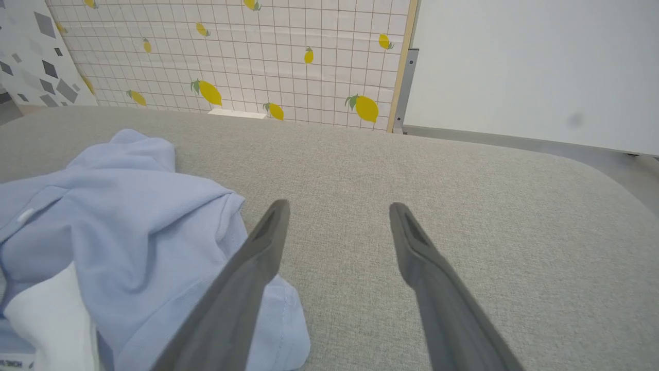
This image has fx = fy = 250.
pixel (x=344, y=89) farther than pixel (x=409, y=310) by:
681 mm.
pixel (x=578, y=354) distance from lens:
165 mm.
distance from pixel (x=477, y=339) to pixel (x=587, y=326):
214 mm.
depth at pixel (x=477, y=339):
56 mm.
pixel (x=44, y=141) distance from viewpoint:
344 mm.
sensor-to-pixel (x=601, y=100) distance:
906 mm.
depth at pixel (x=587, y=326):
180 mm.
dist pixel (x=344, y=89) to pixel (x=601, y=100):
967 mm.
